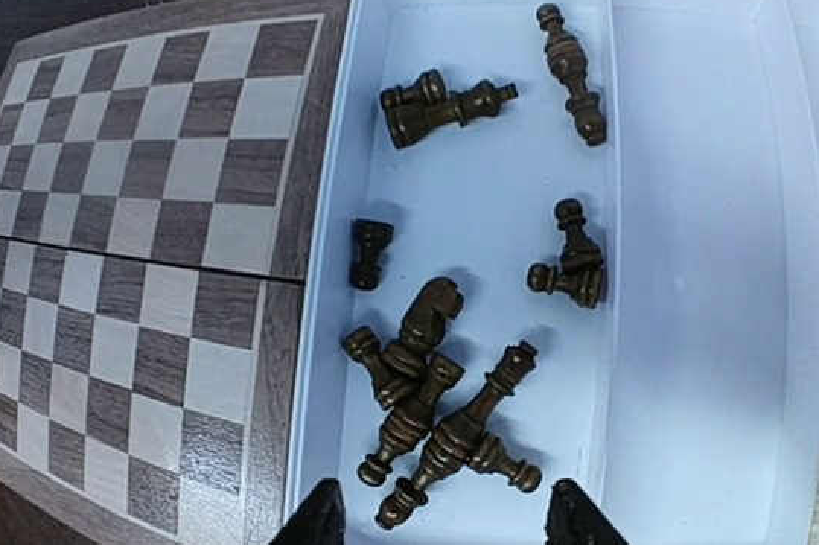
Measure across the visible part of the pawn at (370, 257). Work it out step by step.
Actual size ~ 2.7 cm
Edge pixels: (369, 290), (373, 222)
Size in pixels = sqrt((373 - 369)**2 + (290 - 222)**2) = 68 px
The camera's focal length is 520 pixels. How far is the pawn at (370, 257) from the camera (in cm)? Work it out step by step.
Distance from the camera = focal length * actual size / size in pixels = 520 * 2.7 / 68 = 20.6 cm
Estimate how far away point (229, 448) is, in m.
0.180
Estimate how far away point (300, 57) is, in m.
0.215
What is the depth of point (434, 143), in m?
0.215
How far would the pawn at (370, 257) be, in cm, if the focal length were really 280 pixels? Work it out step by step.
Distance from the camera = focal length * actual size / size in pixels = 280 * 2.7 / 68 = 11.1 cm
